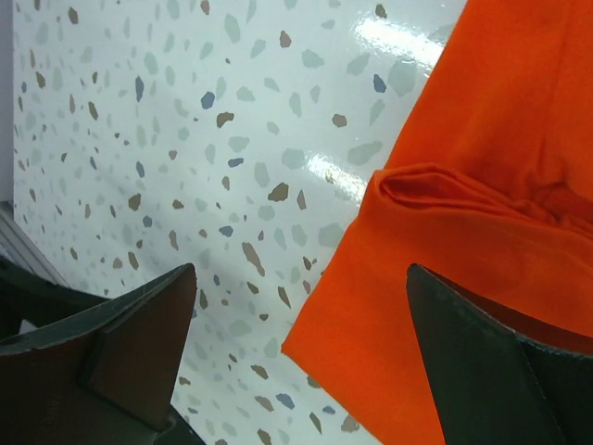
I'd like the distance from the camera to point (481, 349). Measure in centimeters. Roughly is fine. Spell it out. nine centimetres
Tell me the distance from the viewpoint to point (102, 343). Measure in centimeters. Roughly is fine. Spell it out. eight centimetres
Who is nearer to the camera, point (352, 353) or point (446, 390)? point (446, 390)
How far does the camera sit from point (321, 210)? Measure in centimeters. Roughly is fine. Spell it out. twenty-five centimetres
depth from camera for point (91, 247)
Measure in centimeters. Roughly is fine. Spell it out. forty-four centimetres
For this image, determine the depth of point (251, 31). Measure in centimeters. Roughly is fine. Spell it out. twenty-five centimetres
